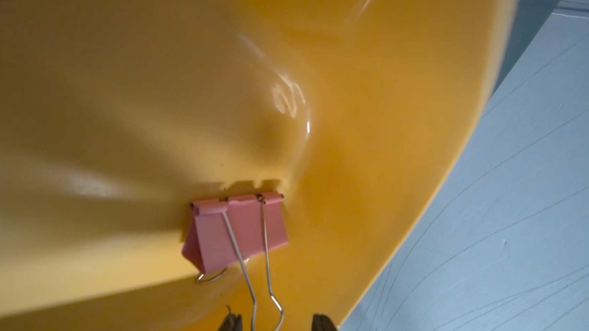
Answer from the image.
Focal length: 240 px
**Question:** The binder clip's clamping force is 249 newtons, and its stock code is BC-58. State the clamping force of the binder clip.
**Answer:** The binder clip's clamping force is 249 newtons.

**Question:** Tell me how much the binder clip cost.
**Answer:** I can't tell what the binder clip cost from the photo.

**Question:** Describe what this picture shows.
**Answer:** A pink binder clip with silver wire handles rests on a glossy yellow-orange plastic surface, with a pale, lined surface to the right and dark gripper tips at the bottom edge.

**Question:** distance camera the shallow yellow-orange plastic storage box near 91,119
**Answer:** Looks like 0.060 m.

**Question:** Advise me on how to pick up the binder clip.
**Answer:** Grip it gently by its pink body or wire handles, taking care not to squeeze the handles so hard that the clip springs open.

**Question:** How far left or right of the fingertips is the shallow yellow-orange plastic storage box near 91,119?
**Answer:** I'd say 0.048 m left.

